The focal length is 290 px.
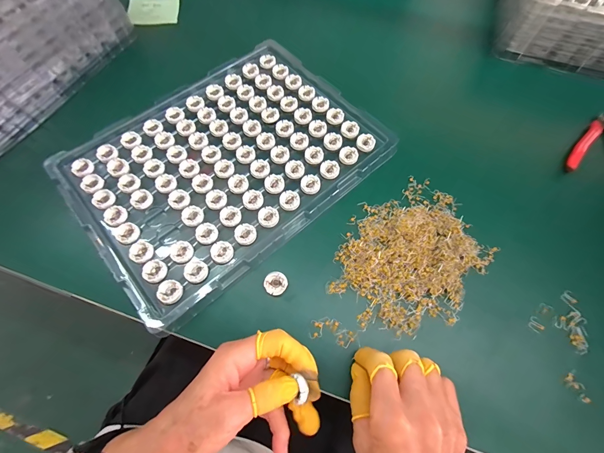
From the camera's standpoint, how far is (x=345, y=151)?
36.0 cm

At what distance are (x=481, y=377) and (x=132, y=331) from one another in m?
1.16

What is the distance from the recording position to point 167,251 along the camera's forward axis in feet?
1.01

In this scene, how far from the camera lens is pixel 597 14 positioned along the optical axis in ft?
1.24

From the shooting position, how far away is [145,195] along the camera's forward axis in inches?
13.13

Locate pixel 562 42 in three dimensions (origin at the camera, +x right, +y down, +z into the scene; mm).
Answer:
(370, -262, 412)

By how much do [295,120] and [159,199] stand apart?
19.5cm

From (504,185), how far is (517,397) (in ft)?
1.22

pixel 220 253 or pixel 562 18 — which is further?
pixel 562 18

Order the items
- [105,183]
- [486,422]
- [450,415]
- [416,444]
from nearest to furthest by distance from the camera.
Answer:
[416,444]
[450,415]
[486,422]
[105,183]

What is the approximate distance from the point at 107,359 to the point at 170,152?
1.03 m

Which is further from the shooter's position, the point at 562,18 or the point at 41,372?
the point at 41,372

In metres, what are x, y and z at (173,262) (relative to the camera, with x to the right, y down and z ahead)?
(-0.133, 0.038, 0.301)

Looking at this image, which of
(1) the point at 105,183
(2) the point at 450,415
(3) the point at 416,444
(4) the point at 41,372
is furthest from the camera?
(4) the point at 41,372

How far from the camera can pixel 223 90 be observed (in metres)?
0.40

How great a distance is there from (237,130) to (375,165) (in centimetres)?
18.1

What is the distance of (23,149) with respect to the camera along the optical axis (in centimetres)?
37.5

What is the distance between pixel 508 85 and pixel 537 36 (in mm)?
89

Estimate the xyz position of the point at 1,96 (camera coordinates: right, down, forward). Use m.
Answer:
(-0.359, -0.156, 0.347)

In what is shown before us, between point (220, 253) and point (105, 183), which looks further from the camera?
point (105, 183)

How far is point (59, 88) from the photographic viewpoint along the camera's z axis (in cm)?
40.3

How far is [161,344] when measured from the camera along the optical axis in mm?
429

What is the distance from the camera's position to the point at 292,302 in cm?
29.7
